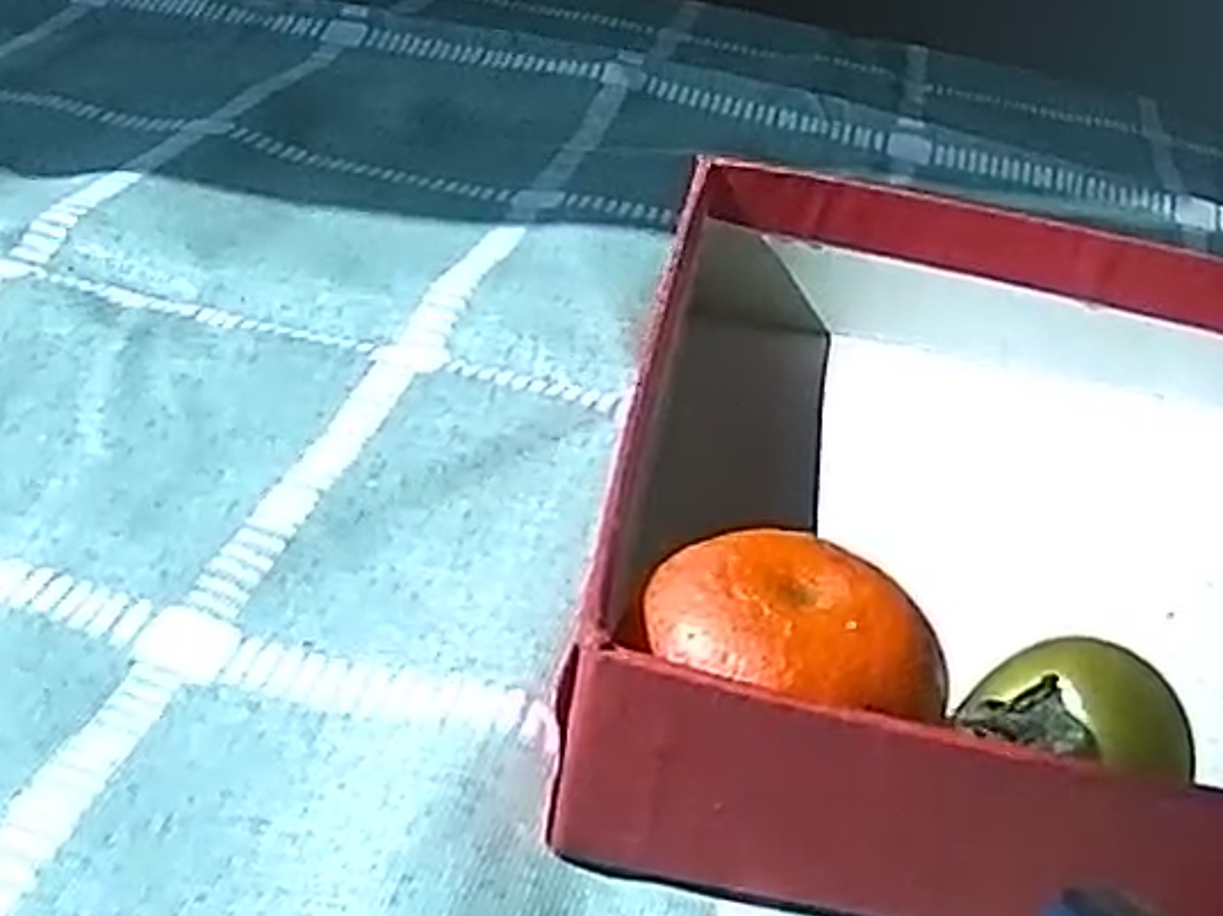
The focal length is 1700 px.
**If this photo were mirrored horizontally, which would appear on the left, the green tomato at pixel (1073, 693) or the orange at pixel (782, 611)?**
the green tomato

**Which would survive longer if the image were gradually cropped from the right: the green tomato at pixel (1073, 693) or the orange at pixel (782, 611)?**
the orange

